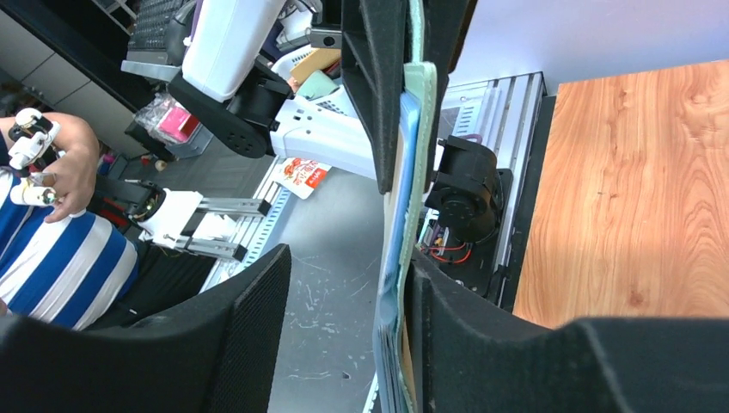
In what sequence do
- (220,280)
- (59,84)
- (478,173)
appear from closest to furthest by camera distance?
(478,173)
(220,280)
(59,84)

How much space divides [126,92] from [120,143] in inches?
23.19

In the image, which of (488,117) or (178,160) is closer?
(488,117)

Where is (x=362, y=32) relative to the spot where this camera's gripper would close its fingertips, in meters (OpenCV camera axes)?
(0.006, -0.098, 0.018)

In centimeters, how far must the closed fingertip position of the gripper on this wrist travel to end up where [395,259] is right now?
3.0

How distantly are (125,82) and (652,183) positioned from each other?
442.7cm

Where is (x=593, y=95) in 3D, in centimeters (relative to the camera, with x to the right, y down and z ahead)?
(34.4, -16.2, 54.3)

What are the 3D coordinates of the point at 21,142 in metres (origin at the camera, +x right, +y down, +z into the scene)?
(-0.684, -0.125, 0.737)

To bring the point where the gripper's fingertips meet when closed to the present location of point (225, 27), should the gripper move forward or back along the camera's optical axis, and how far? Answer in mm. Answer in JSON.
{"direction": "forward", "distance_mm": 163}

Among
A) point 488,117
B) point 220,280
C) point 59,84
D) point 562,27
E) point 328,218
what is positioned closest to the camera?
point 562,27

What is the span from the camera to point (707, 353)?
3.2cm

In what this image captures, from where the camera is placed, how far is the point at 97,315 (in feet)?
3.01

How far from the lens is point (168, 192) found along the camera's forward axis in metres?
0.91

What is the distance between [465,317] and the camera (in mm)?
76

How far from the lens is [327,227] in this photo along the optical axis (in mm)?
674

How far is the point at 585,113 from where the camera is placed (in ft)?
1.75

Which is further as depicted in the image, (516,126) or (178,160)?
(178,160)

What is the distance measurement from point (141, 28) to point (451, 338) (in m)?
0.82

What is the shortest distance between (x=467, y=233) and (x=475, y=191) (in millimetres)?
90

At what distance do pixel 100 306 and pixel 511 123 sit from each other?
1.03m

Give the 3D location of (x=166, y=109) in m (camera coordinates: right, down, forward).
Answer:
(-1.750, -0.850, 3.301)

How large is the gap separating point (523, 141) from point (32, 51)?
422.9 cm

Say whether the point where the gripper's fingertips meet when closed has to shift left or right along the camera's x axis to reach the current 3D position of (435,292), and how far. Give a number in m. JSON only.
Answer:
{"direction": "right", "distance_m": 0.025}

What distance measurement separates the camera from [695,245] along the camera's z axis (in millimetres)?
376

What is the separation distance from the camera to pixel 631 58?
1.785ft

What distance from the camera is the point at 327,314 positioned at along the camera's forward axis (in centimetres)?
56.2

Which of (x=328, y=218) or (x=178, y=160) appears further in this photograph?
(x=178, y=160)
